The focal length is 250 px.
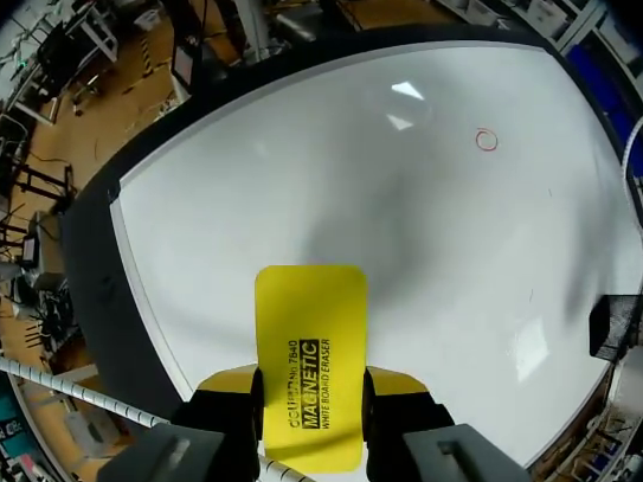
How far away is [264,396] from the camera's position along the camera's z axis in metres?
0.084

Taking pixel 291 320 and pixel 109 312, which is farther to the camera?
pixel 109 312

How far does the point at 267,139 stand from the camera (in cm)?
20.9

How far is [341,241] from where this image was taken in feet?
0.634

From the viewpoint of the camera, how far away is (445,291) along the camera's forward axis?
7.29 inches

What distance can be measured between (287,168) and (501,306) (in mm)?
230

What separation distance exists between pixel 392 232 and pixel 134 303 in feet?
0.816

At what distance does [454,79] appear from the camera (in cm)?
22.1

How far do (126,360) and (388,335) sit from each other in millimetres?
264

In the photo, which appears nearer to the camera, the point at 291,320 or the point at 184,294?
the point at 291,320

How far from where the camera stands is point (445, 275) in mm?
187

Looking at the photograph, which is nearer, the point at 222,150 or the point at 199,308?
the point at 199,308

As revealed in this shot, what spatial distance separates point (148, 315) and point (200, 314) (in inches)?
2.39

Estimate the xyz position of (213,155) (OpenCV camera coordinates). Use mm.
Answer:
(-99, -81, 208)

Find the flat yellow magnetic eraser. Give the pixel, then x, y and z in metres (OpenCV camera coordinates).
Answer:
(309, 315), at (-0.004, 0.028, 0.093)

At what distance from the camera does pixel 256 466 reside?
51 mm

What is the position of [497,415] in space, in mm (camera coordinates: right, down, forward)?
(188, 174, 162)

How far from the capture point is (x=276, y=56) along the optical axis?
0.768 ft
